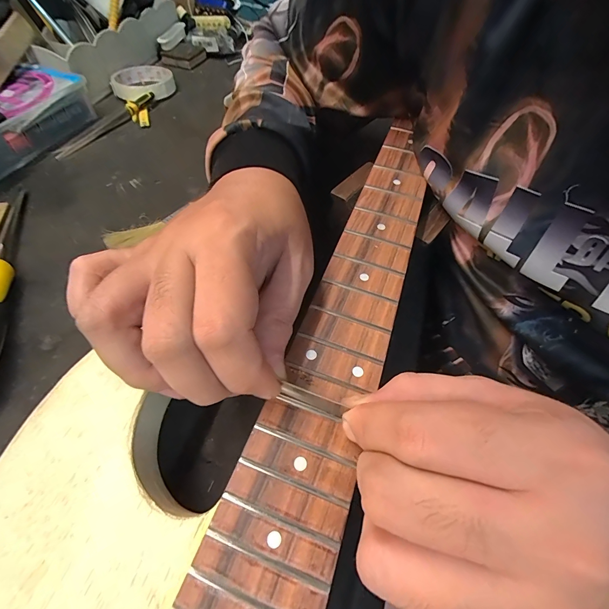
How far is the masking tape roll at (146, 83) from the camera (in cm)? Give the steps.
Endpoints: (109, 83), (175, 82)
True size ~ 9.7 cm
Apparent size = sqrt((175 - 109)**2 + (83 - 82)**2) = 66 px
Focal length ~ 320 px
Distance from the camera = focal length * true size / apparent size = 320 * 9.7 / 66 = 47.0 cm
